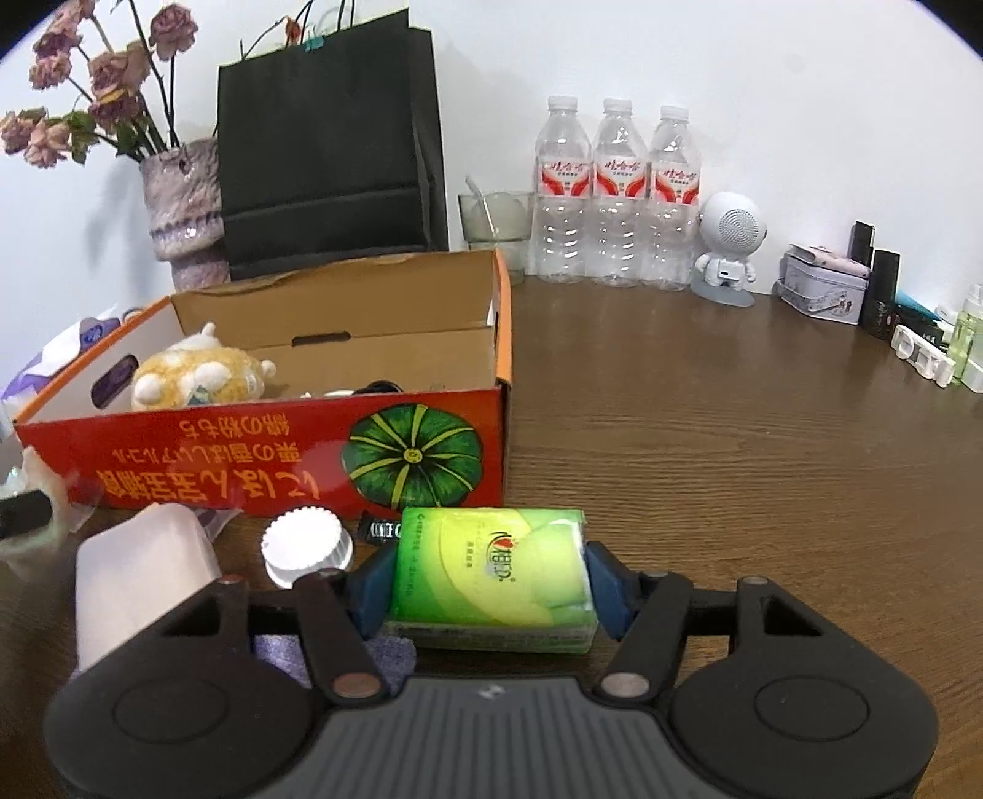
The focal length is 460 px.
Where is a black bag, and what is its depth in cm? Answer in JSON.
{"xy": [329, 134], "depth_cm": 37.7}
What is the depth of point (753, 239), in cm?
42.5
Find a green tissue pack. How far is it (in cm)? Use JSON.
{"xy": [483, 578], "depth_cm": 12.8}
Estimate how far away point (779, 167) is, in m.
0.42
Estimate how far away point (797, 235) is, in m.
0.47
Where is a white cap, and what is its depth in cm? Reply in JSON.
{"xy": [308, 539], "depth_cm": 18.1}
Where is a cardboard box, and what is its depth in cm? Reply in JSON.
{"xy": [424, 322], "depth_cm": 38.5}
